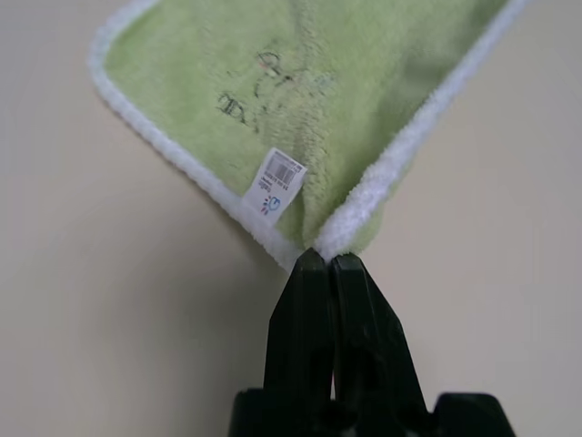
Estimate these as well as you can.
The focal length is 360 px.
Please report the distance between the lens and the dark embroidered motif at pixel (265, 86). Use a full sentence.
Relative to the camera, the dark embroidered motif at pixel (265, 86) sits at a depth of 18.0 cm.

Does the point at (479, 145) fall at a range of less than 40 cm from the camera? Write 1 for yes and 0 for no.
1

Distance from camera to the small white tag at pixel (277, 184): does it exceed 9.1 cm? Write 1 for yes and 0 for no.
1

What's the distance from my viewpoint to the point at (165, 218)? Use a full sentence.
The z-distance from the camera to the point at (165, 218) is 20.0 cm.

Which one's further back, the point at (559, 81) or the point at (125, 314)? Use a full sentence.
Of the point at (559, 81) and the point at (125, 314), the one sitting further away is the point at (559, 81).

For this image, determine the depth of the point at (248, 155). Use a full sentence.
The estimated depth of the point at (248, 155) from the camera is 17.2 cm.

